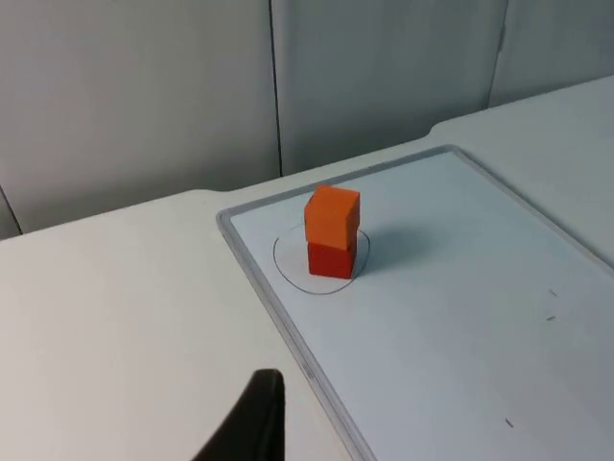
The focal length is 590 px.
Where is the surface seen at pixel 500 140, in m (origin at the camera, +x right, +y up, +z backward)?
(0.301, 0.159, -0.939)

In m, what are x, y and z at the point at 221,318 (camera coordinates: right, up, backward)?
(-0.101, -0.087, -0.664)

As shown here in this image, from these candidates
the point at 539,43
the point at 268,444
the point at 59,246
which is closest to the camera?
the point at 268,444

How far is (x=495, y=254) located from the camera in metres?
0.720

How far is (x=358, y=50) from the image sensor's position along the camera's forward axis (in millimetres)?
882

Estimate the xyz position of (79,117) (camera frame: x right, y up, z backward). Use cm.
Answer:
(-30.3, 16.2, -77.8)

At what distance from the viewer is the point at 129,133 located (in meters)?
0.819

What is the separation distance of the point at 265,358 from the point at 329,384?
0.251ft

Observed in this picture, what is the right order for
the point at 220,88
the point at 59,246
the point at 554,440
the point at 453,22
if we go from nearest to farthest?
the point at 554,440
the point at 59,246
the point at 220,88
the point at 453,22

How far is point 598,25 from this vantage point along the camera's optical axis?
1.060 m

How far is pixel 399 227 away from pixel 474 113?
353 mm

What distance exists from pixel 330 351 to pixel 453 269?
19.1 centimetres

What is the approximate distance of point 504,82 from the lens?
3.434 feet

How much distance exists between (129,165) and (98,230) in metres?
0.113

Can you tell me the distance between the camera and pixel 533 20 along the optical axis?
98.8cm

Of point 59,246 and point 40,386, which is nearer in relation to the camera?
point 40,386

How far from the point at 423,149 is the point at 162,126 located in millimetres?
395

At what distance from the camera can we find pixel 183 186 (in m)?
0.910

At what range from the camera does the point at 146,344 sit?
0.639 m

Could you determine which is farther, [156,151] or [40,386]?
[156,151]

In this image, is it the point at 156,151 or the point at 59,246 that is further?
the point at 156,151

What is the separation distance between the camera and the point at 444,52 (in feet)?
3.126

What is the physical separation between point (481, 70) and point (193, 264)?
1.985ft
